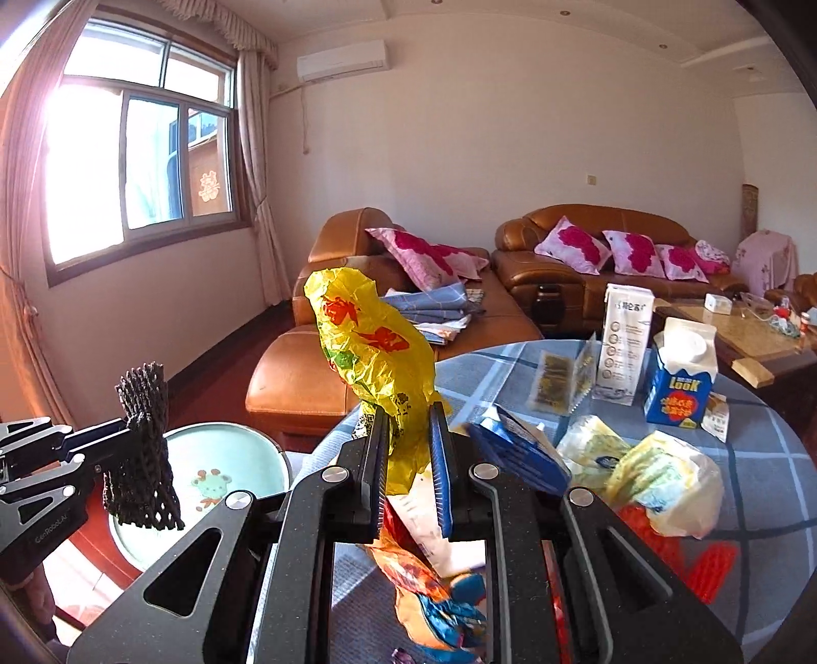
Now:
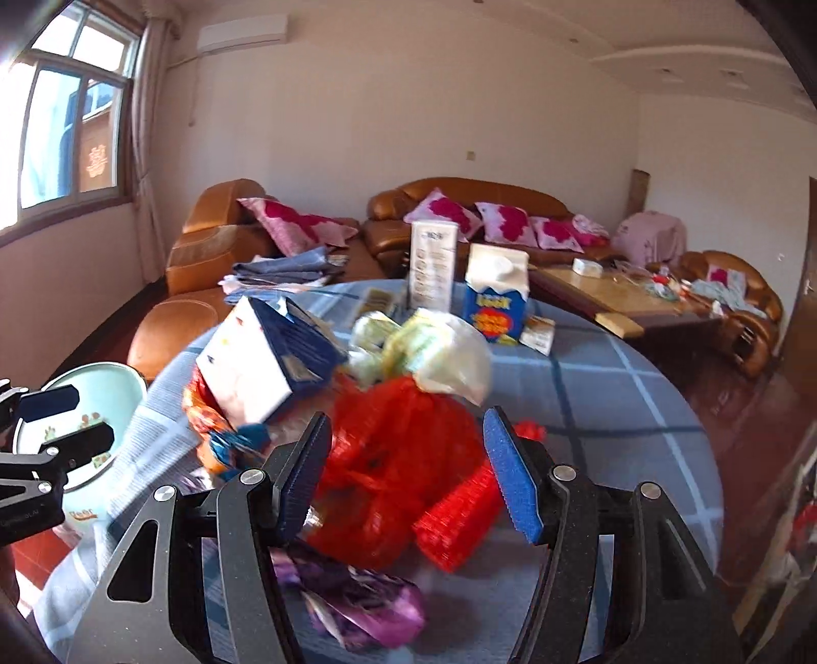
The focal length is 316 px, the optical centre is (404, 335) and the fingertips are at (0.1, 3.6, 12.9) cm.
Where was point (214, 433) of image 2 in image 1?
[429, 602]
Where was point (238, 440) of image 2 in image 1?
[464, 613]
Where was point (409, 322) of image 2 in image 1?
[643, 443]
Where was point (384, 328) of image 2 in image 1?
[608, 444]
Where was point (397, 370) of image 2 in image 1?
[622, 495]
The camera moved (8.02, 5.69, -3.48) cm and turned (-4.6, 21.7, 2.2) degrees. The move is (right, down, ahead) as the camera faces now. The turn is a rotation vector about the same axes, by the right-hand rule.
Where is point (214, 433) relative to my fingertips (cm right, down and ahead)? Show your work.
In image 1: (429, 602)
Lens distortion: too large to triangulate
Depth ≈ 13.8 cm
Right of the camera ≈ -10.0 cm
Down from the camera ≈ 5.2 cm
Offset = (right, down, depth) - fingertips = (-10.0, 5.2, 13.8) - (0.1, 3.6, 12.9) = (-10.1, 1.6, 0.9) cm
Between the fingers? no
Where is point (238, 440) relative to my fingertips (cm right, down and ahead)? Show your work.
In image 1: (464, 613)
Lens distortion: too large to triangulate
Depth ≈ 14.0 cm
Right of the camera ≈ -8.5 cm
Down from the camera ≈ 5.4 cm
Offset = (right, down, depth) - fingertips = (-8.5, 5.4, 14.0) - (0.1, 3.6, 12.9) = (-8.6, 1.8, 1.1) cm
Between the fingers? no
